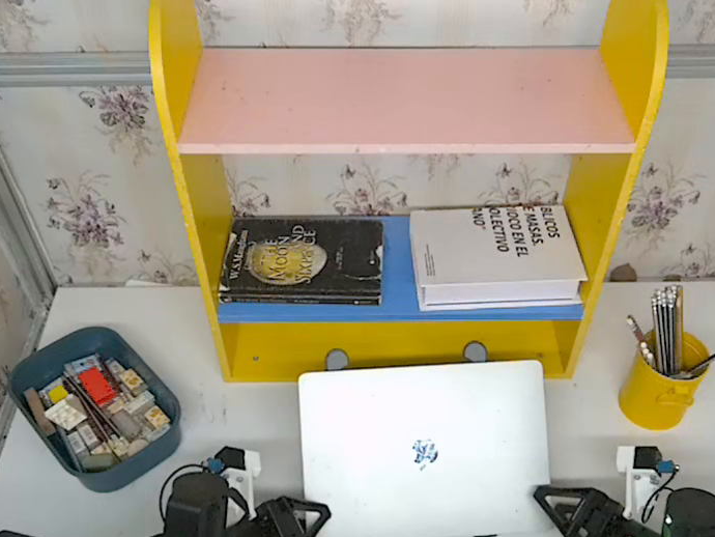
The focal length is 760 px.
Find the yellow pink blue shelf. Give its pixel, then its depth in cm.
(223, 103), 85.5 cm
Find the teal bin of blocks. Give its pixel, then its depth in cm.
(95, 401), 104.3 cm
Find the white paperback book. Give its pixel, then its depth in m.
(459, 258), 1.011 m
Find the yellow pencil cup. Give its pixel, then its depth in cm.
(654, 399), 100.1 cm
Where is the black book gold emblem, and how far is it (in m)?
(267, 260), 1.042 m
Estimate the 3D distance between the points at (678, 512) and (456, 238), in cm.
45.7
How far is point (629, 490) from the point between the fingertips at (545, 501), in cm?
10.9
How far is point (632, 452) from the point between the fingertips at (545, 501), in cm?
12.2
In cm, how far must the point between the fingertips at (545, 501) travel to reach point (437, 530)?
13.8
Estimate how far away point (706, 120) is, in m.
1.068
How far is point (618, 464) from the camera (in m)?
0.890
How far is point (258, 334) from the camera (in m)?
1.154
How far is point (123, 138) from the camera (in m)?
1.078
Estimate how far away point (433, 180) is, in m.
1.137
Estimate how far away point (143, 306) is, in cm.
124.2
